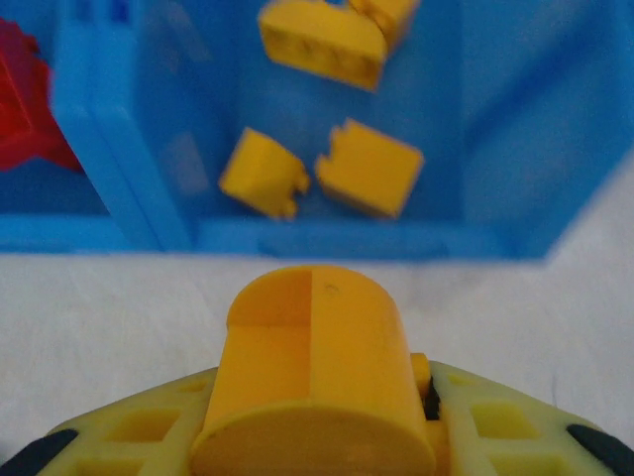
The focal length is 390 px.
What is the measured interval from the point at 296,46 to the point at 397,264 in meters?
0.127

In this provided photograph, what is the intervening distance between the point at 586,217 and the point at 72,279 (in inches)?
11.19

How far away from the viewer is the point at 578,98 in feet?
0.398

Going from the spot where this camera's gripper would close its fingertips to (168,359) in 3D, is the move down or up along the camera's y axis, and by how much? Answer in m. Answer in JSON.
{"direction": "down", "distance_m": 0.029}

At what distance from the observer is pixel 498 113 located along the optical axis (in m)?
0.173

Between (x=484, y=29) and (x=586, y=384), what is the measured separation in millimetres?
188

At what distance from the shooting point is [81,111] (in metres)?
0.105

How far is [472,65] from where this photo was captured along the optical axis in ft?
0.660

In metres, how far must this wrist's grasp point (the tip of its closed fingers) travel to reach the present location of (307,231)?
0.075

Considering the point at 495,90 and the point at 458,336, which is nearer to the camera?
the point at 495,90

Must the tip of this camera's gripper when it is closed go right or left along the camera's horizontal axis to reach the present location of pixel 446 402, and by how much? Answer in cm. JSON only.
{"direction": "right", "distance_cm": 2.2}

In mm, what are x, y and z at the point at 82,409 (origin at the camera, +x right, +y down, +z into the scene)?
(-123, 91, 207)

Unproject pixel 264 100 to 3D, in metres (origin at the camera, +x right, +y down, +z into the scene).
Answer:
(-0.027, -0.077, 0.216)

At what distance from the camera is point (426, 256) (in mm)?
157

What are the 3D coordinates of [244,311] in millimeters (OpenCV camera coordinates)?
(-13, 14, 74)

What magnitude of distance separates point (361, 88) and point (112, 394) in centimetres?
21.5

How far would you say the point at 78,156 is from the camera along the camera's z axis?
11.7cm

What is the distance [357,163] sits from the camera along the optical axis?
0.595ft

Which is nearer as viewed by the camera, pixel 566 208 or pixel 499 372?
pixel 566 208

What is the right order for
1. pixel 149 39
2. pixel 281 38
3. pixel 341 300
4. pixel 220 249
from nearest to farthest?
pixel 341 300 → pixel 149 39 → pixel 220 249 → pixel 281 38

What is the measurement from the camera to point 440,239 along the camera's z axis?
15.5 cm

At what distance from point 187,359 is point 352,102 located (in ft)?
0.545

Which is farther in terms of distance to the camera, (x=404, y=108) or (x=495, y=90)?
(x=404, y=108)

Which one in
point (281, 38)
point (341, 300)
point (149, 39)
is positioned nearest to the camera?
point (341, 300)

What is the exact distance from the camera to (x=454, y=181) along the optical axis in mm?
209

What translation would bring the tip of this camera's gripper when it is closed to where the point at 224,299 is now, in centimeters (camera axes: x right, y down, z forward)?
(-4.9, -0.2, 11.8)

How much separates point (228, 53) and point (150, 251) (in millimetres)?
109
